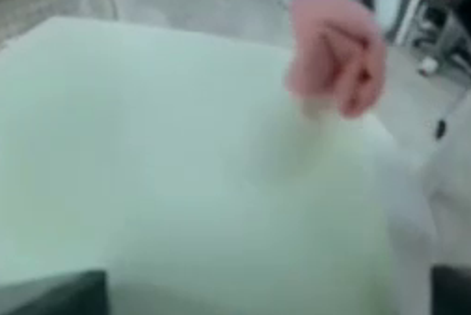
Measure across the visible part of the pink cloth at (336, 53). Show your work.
Real size ~ 4.1 cm
Edges: (296, 52), (385, 56)
Size in pixels = sqrt((385 - 296)**2 + (56 - 52)**2) = 89 px
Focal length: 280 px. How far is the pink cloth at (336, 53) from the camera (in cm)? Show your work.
Depth = focal length * real size / size in pixels = 280 * 4.1 / 89 = 12.9 cm
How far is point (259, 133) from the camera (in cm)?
17.0
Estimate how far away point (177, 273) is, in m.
0.103
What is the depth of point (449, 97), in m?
1.905
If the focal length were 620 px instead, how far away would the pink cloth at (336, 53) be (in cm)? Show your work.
Depth = focal length * real size / size in pixels = 620 * 4.1 / 89 = 28.6 cm
